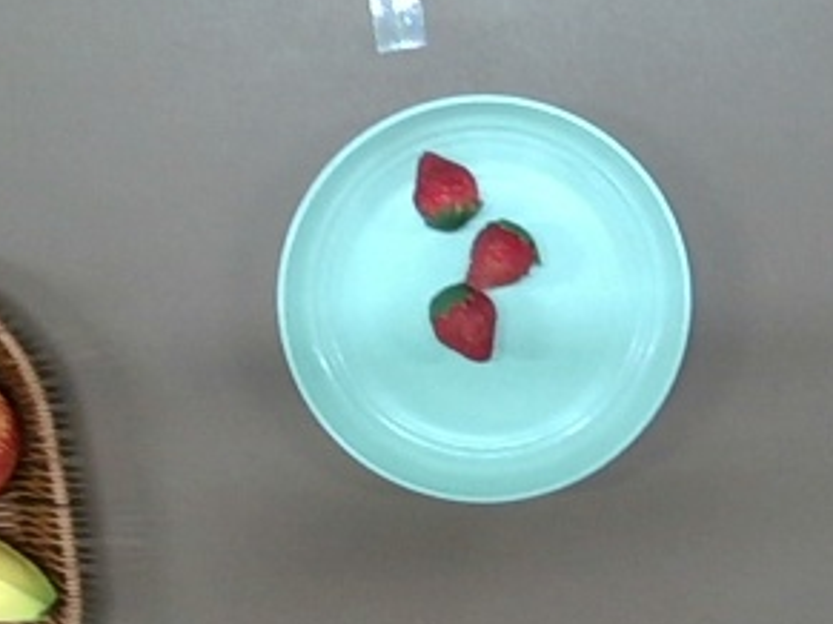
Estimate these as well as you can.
Does the plate at pixel (593, 330) fit in 10 centimeters of space side to side?
Answer: No.
How far is the plate at pixel (593, 330) from where the picture was taken? (Unit: centimetres) Leave out the unit.
Answer: 54.9
How far back from the lens is the strawberry at pixel (447, 196)? (Unit: centimetres) Leave out the unit.
Answer: 52.2
